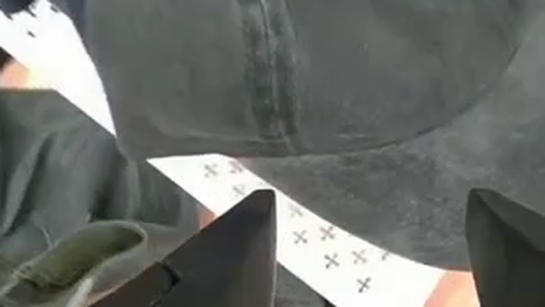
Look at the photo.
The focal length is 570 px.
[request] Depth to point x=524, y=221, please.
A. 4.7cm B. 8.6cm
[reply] B
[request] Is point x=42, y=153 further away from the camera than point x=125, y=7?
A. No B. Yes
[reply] B
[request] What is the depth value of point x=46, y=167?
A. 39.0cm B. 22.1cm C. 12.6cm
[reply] A
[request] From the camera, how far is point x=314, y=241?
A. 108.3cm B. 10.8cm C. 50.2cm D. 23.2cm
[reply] D
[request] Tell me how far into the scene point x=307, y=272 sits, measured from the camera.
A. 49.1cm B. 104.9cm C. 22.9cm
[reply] C
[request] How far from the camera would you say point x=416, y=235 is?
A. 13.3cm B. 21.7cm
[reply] B
